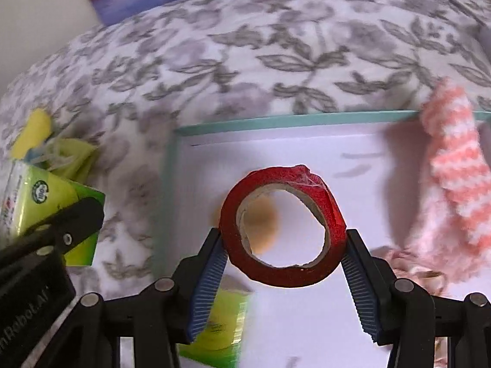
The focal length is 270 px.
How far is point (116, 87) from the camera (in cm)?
28.1
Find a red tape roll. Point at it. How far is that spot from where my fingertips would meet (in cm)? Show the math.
Where the fingertips would meet: at (282, 237), depth ≈ 12.9 cm
Red tape roll: at (296, 180), depth ≈ 11.5 cm
Ahead = object depth - fingertip depth = 11.5 - 12.9 = -1.4 cm
Right of the fingertips ≈ 0.6 cm
Down from the fingertips ≈ -2.9 cm
Distance = √(ahead² + right² + down²) = √((-1.4)² + 0.6² + (-2.9)²) = 3.3 cm
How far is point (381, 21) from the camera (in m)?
0.270
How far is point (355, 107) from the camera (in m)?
0.232
